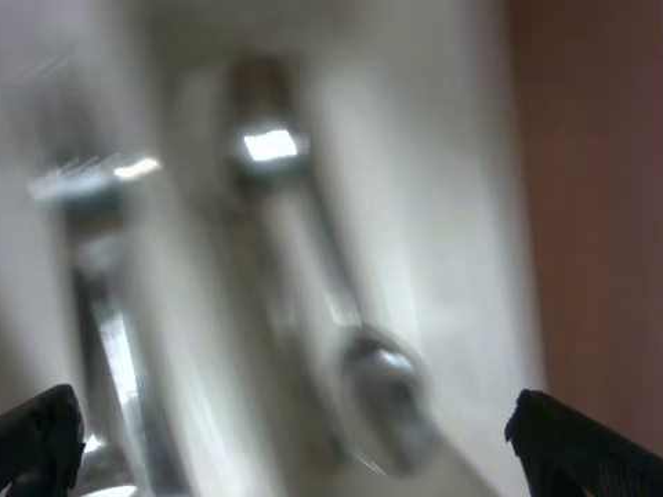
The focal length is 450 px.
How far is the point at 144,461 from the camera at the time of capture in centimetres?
18.6

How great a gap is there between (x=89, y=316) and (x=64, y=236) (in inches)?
1.29

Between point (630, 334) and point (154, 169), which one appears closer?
point (154, 169)

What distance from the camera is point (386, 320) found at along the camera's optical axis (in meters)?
0.222

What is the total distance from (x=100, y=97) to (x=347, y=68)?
0.325ft

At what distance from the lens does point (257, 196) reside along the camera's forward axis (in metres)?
0.187

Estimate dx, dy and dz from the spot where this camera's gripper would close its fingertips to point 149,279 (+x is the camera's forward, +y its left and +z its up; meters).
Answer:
(0.082, 0.066, 0.022)

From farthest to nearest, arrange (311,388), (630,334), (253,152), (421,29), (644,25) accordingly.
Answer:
(630,334) > (644,25) > (311,388) > (253,152) > (421,29)

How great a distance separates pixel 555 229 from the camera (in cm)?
25.5

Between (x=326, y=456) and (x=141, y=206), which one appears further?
(x=326, y=456)

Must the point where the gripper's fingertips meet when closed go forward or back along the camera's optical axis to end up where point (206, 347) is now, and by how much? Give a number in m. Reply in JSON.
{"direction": "forward", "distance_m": 0.094}

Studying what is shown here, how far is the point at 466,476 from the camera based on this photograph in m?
0.225

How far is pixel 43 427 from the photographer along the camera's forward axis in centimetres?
7.7

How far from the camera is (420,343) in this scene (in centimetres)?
22.8

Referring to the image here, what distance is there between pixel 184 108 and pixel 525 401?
0.148m

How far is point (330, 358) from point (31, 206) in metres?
0.141

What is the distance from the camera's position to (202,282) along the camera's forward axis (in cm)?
18.4

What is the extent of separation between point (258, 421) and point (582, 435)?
15.5 cm

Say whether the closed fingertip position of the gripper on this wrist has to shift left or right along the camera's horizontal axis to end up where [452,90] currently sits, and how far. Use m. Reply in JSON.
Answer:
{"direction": "right", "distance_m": 0.050}

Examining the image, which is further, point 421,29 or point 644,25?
point 644,25

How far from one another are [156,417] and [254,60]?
6.07 inches

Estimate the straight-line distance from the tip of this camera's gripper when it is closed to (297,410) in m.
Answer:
0.123

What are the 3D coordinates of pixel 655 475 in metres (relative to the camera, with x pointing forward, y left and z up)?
(0.064, -0.044, -0.031)

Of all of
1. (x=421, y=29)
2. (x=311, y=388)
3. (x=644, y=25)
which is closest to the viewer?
(x=421, y=29)

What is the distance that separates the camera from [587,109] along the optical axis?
25.0 cm

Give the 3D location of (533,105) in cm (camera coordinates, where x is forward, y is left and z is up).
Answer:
(23.5, -10.2, 7.3)

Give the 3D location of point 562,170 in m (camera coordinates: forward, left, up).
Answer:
(0.250, -0.123, 0.042)
